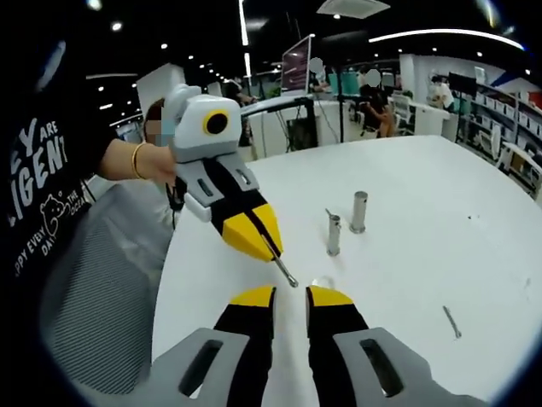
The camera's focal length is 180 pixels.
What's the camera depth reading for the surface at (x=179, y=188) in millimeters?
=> 171 millimeters.
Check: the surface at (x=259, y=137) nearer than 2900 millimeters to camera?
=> Yes.
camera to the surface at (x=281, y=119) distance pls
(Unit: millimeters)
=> 1831 millimeters.
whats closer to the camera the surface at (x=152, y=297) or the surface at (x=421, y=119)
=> The surface at (x=152, y=297).
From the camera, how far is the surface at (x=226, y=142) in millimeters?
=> 183 millimeters.
